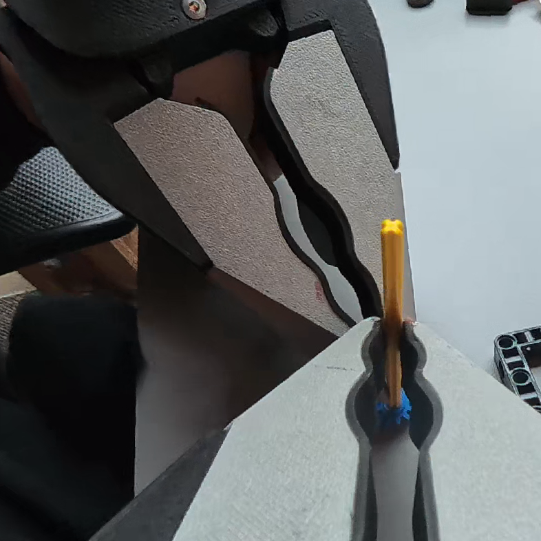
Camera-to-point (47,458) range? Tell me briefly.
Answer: Estimated at 227 mm.
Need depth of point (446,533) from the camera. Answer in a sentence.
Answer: The depth is 68 mm.
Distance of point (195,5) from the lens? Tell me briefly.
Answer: 160 mm, roughly.
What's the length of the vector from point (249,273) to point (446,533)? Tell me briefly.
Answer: Approximately 98 mm.
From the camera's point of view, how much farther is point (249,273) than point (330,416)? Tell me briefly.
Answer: By about 60 mm.
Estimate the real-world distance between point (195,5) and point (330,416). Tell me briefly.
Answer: Around 112 mm.
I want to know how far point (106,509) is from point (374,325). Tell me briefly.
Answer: 143 mm
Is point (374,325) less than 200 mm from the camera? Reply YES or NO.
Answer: YES
